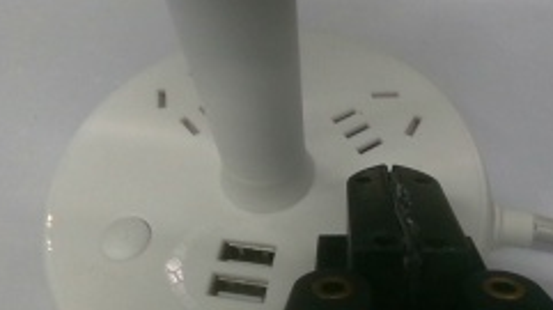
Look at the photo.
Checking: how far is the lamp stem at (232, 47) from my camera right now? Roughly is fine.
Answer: 9 centimeters
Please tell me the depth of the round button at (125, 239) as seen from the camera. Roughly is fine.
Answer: 12 centimeters
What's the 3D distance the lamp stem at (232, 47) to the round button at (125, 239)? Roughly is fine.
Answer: 6 centimeters
